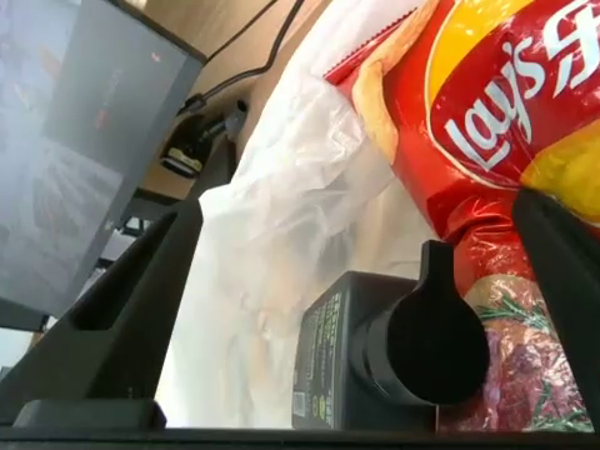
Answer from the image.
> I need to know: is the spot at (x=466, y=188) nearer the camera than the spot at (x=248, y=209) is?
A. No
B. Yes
B
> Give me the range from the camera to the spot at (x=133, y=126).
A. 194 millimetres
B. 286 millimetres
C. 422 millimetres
C
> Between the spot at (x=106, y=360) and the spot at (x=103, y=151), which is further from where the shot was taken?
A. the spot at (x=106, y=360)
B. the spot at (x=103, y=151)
B
